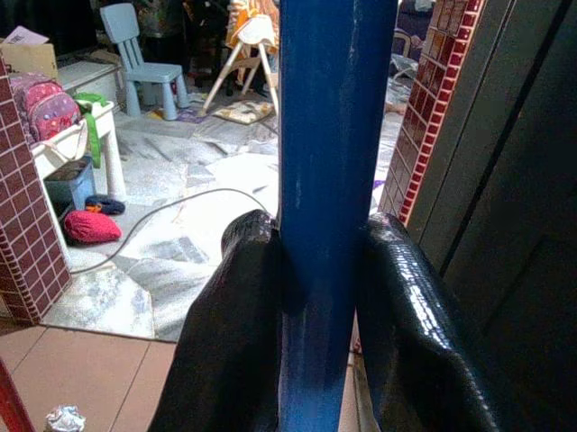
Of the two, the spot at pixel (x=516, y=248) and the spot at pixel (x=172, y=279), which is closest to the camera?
the spot at pixel (x=516, y=248)
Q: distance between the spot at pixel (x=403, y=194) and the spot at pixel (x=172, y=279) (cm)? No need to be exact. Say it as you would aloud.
eighty centimetres
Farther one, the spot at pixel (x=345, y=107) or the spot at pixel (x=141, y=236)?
the spot at pixel (x=141, y=236)
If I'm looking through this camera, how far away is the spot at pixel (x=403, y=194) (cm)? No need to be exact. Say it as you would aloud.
seventy-seven centimetres
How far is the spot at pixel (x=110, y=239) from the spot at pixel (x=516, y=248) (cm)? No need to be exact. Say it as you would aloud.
one hundred twenty-five centimetres
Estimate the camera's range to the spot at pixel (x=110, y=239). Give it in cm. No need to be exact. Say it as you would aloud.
one hundred thirty-two centimetres
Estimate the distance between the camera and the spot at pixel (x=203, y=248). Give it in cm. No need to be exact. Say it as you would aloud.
one hundred thirty-four centimetres
